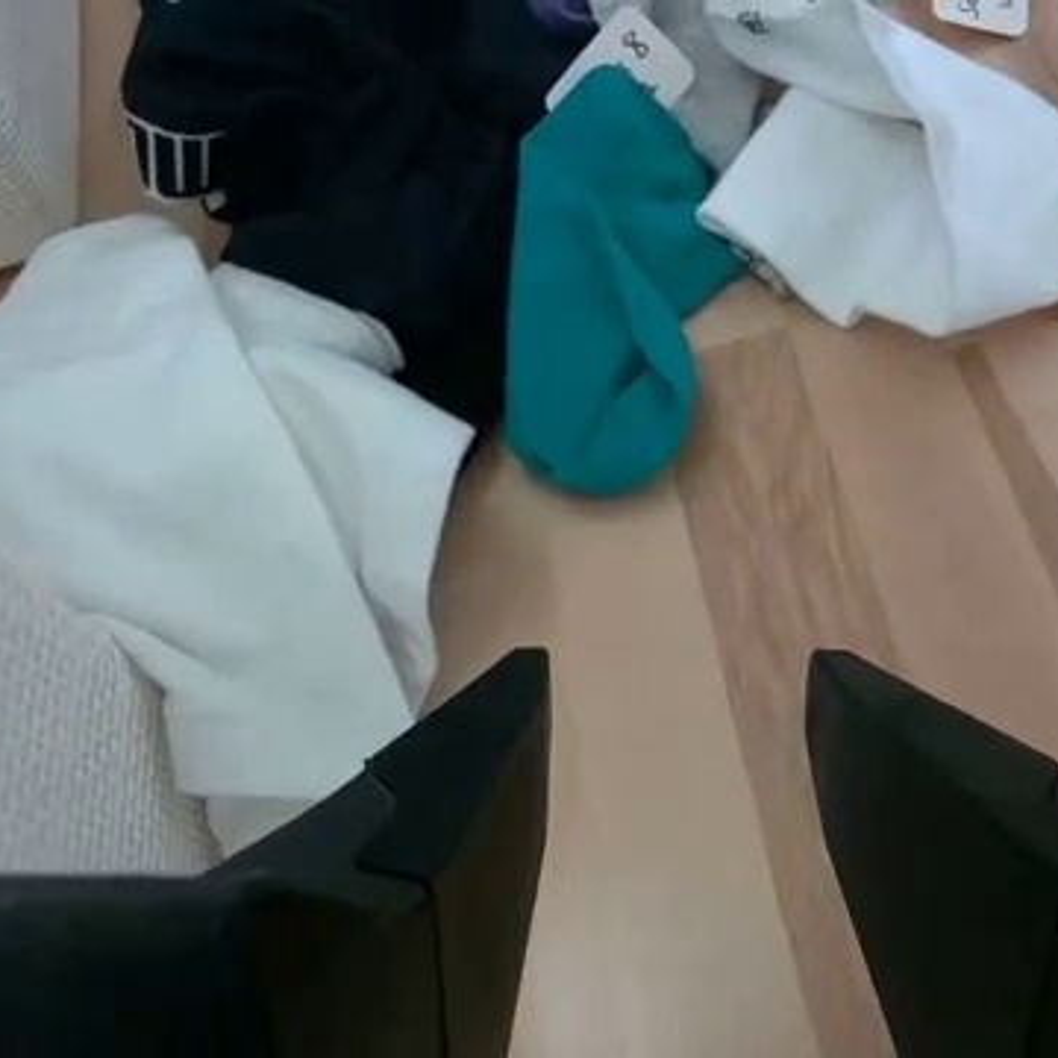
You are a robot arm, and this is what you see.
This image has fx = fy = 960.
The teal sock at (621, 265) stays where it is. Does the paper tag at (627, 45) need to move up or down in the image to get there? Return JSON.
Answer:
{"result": "down"}
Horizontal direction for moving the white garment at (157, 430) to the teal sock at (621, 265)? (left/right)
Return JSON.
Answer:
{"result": "right"}
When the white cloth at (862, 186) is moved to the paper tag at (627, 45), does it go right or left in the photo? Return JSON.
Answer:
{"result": "left"}
